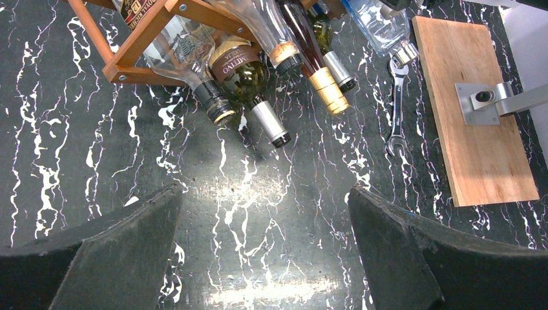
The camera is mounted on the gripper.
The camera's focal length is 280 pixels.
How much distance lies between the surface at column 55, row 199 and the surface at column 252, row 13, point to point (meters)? That's roughly 0.37 m.
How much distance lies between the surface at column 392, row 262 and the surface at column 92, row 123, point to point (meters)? That's roughly 0.46 m.
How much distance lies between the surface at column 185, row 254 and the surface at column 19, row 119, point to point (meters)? That's roughly 0.31 m.
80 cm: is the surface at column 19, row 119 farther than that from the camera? No
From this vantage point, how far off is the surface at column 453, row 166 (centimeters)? Depth: 57 cm.
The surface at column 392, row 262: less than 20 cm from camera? Yes
